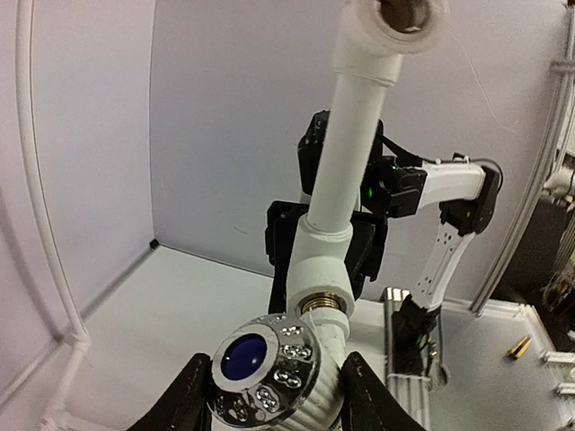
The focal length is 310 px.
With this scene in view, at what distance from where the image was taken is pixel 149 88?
744mm

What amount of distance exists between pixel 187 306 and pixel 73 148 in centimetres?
46.1

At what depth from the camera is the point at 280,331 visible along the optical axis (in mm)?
92

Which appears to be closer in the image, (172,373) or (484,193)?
(484,193)

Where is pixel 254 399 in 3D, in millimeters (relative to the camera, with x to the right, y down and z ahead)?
(-7, 54, 76)

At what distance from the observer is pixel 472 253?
0.726 metres

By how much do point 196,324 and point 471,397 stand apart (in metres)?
0.674

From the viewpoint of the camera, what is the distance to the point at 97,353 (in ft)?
1.758

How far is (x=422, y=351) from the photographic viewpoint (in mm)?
626

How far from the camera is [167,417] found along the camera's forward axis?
57mm

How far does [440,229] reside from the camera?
1.730 ft

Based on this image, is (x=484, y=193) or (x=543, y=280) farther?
(x=543, y=280)

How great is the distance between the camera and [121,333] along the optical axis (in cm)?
59.9

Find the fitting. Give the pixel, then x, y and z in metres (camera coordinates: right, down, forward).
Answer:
(322,292), at (0.025, 0.049, 0.176)

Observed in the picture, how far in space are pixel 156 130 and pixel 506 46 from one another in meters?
0.925

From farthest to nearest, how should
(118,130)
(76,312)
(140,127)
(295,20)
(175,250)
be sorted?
(175,250) > (140,127) > (118,130) > (295,20) > (76,312)

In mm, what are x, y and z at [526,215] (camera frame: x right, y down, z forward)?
(645, 13, 624)

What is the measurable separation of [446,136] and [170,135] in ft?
2.325
